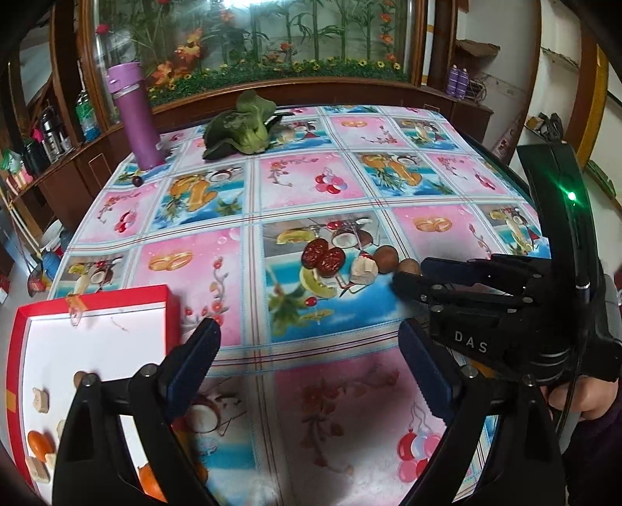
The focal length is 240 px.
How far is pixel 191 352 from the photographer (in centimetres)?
8.1

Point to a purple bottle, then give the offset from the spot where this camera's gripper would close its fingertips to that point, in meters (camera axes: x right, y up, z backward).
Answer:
(134, 117), offset (-0.305, 0.279, -0.152)

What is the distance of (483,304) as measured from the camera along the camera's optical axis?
0.348 feet

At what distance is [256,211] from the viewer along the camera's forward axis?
263mm

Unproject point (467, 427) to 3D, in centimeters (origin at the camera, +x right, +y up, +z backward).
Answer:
(4.4, -4.7, -4.2)

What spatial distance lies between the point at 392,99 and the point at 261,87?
0.736 meters

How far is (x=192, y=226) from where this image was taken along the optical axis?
25.1cm

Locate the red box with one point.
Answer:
(97, 302)

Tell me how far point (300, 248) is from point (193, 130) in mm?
461

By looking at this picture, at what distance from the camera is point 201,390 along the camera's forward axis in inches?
5.59

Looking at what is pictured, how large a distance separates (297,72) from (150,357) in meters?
1.320

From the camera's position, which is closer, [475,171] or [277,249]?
[277,249]

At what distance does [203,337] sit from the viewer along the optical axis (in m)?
0.092

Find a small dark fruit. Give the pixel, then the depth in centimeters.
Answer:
(137, 181), 31.6 centimeters

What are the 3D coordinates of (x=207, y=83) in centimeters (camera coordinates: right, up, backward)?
(-51.6, 88.0, -90.1)

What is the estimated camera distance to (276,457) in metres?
0.114

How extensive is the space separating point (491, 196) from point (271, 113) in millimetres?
388

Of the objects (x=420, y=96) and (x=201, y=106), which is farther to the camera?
(x=420, y=96)

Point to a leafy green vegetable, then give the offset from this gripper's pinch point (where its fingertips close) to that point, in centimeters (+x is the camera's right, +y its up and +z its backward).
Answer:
[243,129], offset (-9.7, 22.5, -18.1)

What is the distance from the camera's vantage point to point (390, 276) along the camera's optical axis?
206 mm
